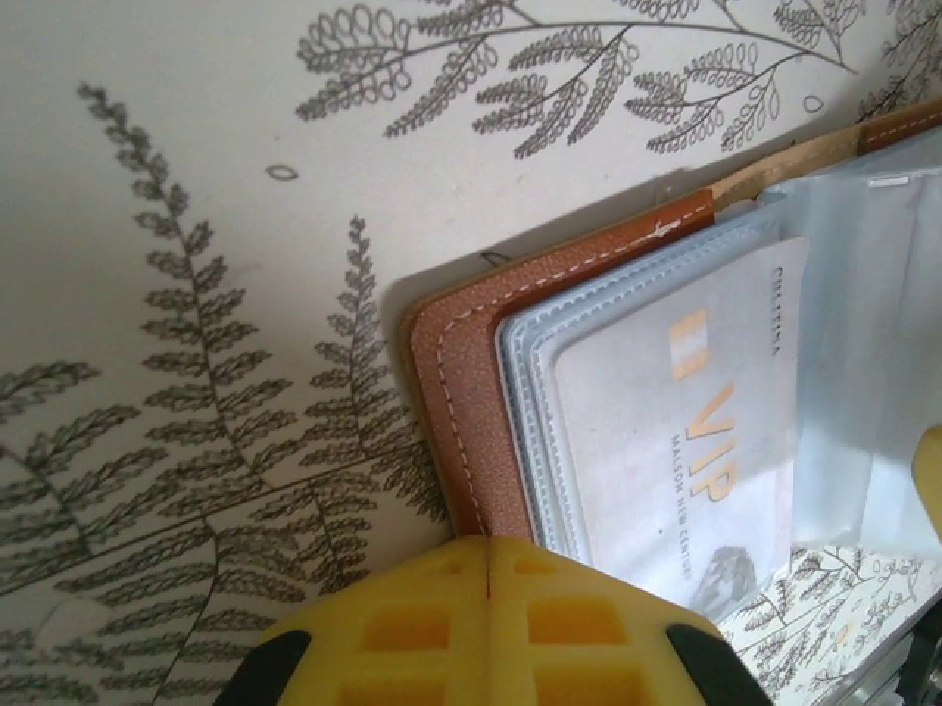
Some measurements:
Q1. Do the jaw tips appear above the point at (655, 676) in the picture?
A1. yes

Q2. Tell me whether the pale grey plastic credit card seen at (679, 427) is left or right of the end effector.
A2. right

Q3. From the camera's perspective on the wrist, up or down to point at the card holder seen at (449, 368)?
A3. up

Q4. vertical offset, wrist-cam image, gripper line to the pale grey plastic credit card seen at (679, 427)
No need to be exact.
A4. up by 16 mm

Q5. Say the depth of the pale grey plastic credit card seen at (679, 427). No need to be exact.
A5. 101 mm

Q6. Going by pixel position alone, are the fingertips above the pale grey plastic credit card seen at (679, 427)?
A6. no

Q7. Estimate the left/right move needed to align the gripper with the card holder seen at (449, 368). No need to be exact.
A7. left by 5 mm

